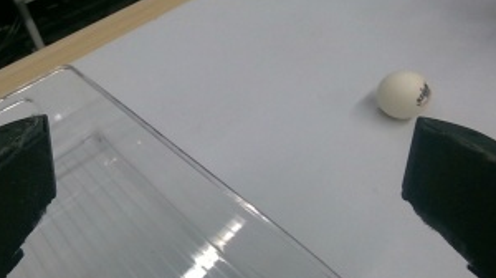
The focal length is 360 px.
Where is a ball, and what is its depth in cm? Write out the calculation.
Location: (402, 95)
Edge pixels: (404, 70), (404, 119)
Size in the image = 119 - 70 = 49 px
Physical size: about 4.0 cm
Distance = focal length * physical size / size in the image = 360 * 4.0 / 49 = 29.4 cm
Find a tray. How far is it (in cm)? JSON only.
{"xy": [177, 235], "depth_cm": 25.3}
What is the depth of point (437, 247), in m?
0.228
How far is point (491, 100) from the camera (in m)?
0.312
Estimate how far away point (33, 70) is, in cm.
45.3
